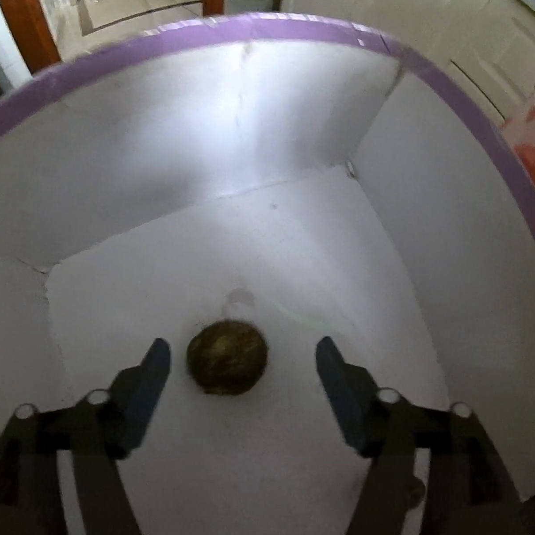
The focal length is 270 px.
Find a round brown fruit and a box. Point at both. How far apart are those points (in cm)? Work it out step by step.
Round brown fruit: pixel (227, 358), depth ≈ 14.0 cm
Box: pixel (156, 170), depth ≈ 13.8 cm
Gap across the image ≈ 11.0 cm
Depth gap = 14.0 - 13.8 = 0.2 cm
Distance = sqrt(gap across the image^2 + depth gap^2) = sqrt(11.0^2 + 0.2^2) = 11.0 cm
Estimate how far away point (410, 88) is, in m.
0.106
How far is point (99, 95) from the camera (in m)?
0.080
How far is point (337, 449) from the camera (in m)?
0.151
